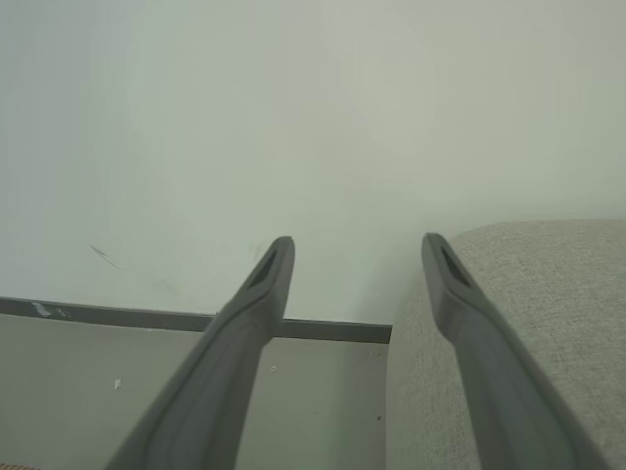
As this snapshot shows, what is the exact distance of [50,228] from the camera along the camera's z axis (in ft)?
1.33

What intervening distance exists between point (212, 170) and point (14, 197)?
23.4 centimetres

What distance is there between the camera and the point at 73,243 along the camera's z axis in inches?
16.33

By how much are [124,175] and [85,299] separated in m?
0.19

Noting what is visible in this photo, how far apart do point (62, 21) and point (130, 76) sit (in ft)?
0.23

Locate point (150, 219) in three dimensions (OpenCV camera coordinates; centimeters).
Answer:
(-19.4, -1.8, 40.6)

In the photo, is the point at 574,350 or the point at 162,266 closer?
the point at 574,350

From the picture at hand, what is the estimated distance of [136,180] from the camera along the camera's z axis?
387 mm

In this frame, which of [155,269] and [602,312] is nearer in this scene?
[602,312]

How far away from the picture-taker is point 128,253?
1.383ft

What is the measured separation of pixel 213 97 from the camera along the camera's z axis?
0.34 metres

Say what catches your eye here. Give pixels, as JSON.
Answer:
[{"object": "pale wall", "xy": [315, 98]}, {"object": "dark baseboard", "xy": [120, 316]}]

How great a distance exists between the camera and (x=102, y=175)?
385 mm

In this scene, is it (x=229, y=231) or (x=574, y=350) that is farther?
(x=229, y=231)

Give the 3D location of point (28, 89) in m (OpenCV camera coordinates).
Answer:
(-0.288, -0.147, 0.350)

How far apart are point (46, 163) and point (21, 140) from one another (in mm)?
31

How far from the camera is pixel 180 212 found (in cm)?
40.3

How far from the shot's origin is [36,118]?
0.36 m
